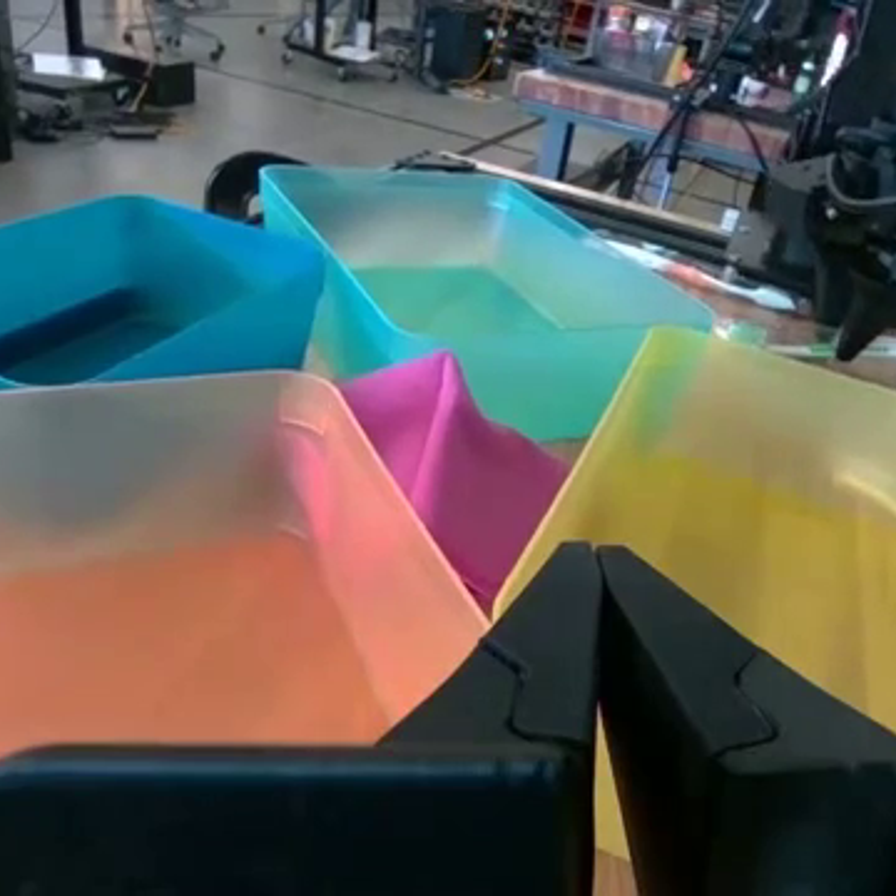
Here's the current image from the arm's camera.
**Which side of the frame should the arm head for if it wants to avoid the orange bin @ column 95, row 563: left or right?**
right

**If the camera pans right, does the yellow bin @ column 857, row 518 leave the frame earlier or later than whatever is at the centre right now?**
later

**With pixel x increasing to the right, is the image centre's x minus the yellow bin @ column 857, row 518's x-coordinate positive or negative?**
negative

